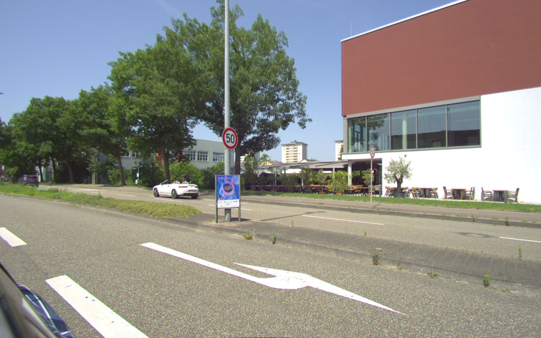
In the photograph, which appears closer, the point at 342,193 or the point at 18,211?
the point at 18,211

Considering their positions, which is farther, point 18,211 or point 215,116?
point 215,116

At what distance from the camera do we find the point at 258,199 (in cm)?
1883

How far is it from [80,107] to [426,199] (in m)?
40.2

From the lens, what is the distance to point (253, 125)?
2267 cm

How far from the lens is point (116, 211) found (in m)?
10.8

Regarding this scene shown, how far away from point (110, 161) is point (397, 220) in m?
64.1

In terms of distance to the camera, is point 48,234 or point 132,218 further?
point 132,218

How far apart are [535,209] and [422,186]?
33.7 feet

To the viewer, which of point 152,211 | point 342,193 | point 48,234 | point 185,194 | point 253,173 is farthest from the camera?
point 253,173

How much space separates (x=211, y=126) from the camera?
28.9 meters

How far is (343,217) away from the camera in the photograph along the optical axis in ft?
36.1

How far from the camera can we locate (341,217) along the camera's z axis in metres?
11.0

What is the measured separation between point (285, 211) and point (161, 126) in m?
18.4

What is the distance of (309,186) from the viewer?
2476 centimetres

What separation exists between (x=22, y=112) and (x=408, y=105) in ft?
204

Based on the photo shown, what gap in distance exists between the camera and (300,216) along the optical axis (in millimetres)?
10914

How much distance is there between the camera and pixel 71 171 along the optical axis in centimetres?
5650

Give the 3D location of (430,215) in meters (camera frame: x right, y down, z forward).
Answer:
(6.74, 1.89, 11.51)

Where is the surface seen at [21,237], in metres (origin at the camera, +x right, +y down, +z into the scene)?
(-5.90, 1.62, 6.78)

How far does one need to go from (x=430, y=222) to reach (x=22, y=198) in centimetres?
2363

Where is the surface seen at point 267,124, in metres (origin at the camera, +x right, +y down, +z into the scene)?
(0.08, -3.03, 20.26)

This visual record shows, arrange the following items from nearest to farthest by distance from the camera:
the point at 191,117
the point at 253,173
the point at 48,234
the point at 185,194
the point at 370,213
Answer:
the point at 48,234 → the point at 370,213 → the point at 185,194 → the point at 191,117 → the point at 253,173
